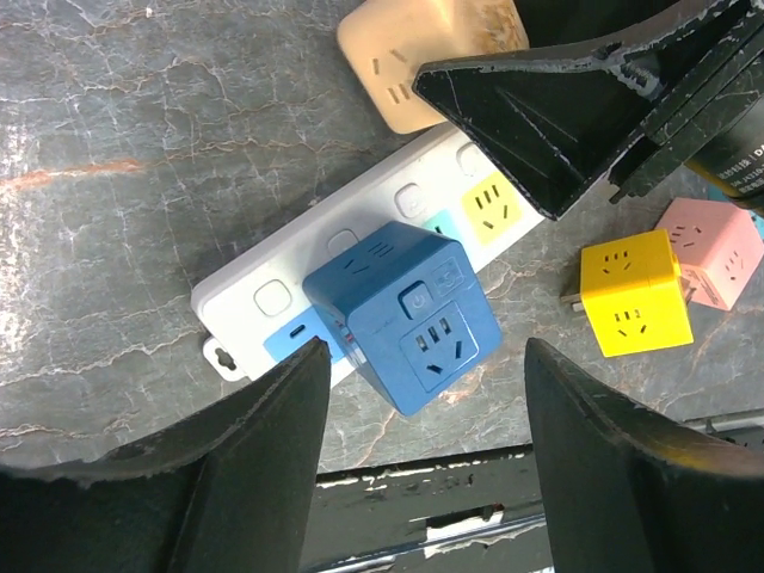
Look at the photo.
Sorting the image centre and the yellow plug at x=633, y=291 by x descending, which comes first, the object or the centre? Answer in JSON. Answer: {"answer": "the object"}
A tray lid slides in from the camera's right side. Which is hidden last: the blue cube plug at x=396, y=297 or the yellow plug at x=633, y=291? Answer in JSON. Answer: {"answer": "the blue cube plug"}
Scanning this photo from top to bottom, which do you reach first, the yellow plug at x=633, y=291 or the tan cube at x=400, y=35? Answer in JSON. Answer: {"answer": "the tan cube"}
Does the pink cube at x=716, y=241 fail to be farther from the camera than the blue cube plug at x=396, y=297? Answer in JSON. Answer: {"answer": "no"}
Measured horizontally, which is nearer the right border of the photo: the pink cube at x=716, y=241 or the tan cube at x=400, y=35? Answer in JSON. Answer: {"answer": "the pink cube"}
